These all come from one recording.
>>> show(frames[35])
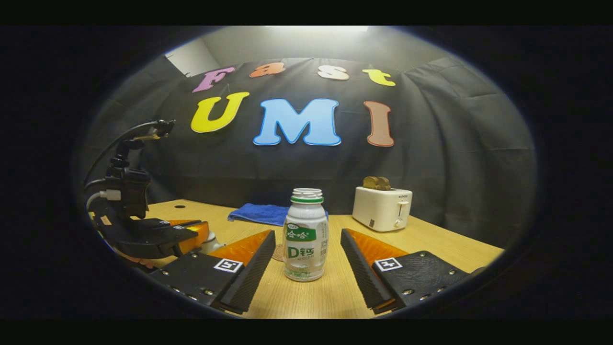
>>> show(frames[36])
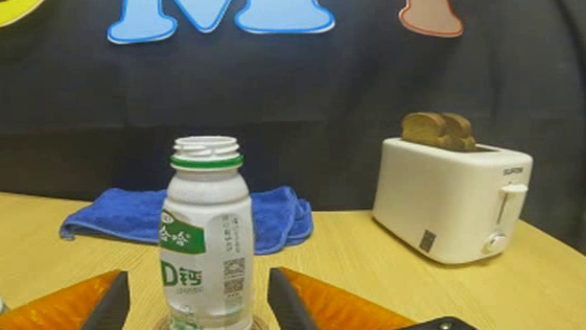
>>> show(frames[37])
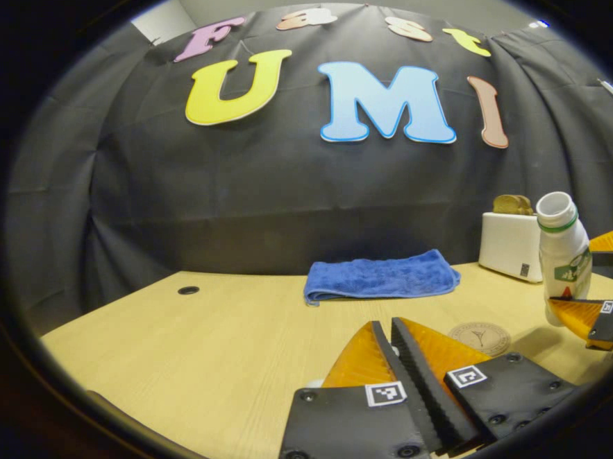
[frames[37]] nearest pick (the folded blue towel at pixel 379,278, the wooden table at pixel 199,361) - The wooden table.
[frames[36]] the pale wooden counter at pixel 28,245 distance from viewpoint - 12 inches.
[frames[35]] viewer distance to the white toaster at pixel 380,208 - 15 inches.
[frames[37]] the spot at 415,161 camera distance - 20 inches.
